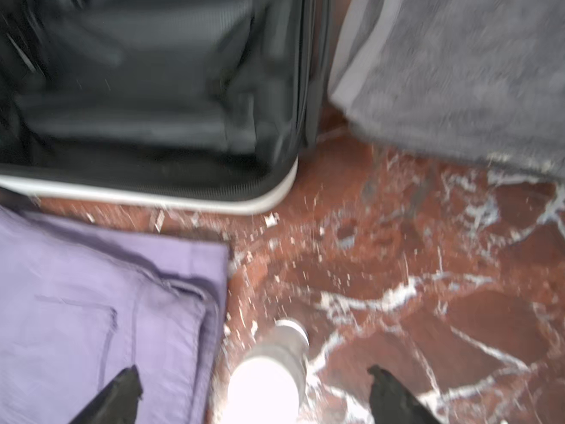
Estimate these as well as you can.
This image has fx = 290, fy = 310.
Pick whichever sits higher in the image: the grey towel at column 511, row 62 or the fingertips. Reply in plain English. In the image, the grey towel at column 511, row 62 appears higher than the fingertips.
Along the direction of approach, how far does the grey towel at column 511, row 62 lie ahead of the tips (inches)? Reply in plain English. 8.4 inches in the pointing direction.
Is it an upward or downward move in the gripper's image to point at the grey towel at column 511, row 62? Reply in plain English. Up, in the image.
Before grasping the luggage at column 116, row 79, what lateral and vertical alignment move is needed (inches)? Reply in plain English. 6.3 inches to the left and 2.7 inches up, then it's aligned.
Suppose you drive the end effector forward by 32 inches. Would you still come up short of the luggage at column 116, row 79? no
